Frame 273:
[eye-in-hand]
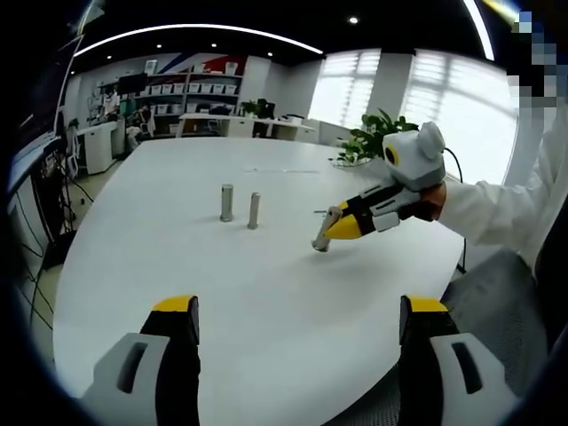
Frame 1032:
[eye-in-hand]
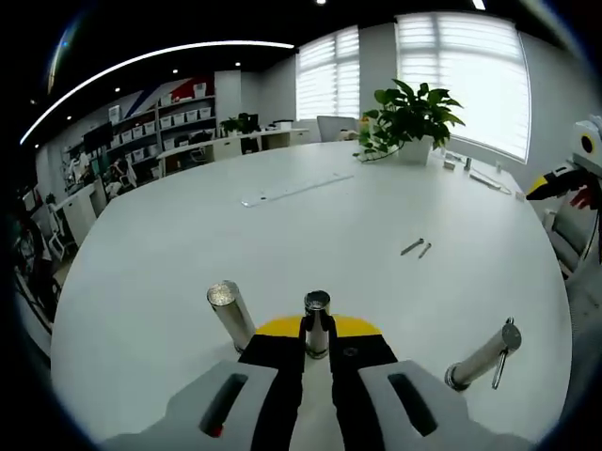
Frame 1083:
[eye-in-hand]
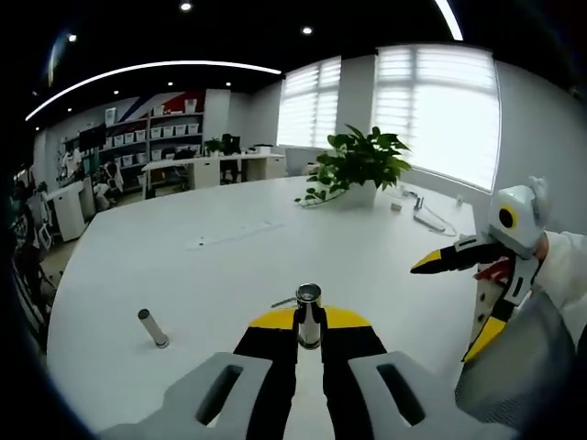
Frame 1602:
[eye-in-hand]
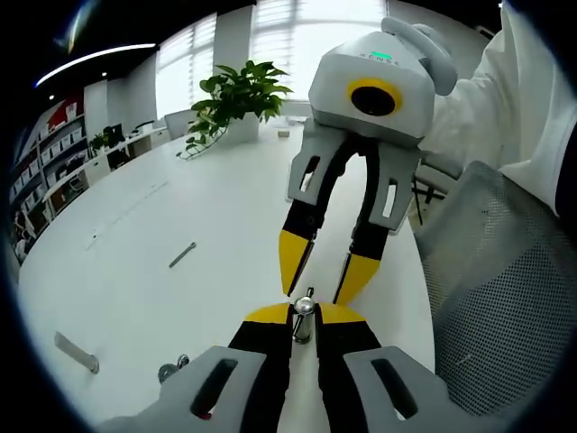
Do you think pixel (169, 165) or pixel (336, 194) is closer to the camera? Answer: pixel (336, 194)
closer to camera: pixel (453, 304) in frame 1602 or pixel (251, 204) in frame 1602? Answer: pixel (453, 304) in frame 1602
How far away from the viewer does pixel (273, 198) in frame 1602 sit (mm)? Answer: 343
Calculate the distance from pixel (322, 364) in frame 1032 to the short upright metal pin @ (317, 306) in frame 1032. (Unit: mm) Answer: 60
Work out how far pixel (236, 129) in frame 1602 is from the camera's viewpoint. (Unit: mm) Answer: 659
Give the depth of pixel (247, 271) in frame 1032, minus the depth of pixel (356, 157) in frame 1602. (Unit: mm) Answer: -381
